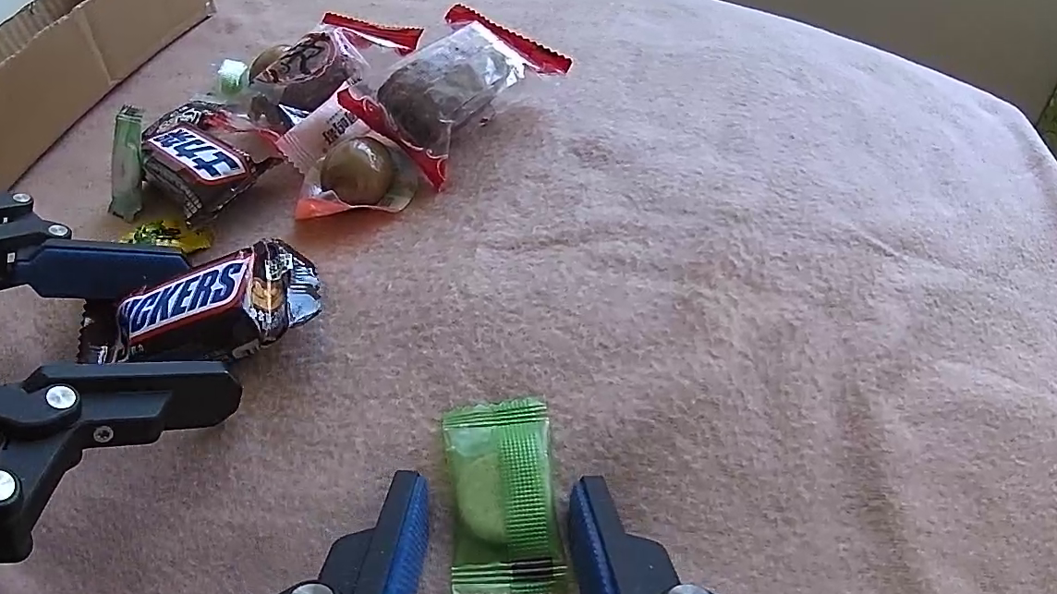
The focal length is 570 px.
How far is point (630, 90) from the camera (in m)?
0.216
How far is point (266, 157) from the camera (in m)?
0.186
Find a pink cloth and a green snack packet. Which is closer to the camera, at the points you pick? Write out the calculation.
Pink cloth: at (798, 286), depth ≈ 15.4 cm
Green snack packet: at (505, 545), depth ≈ 11.5 cm
Compare the depths: 11.5 < 15.4
Answer: green snack packet
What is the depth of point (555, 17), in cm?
25.7
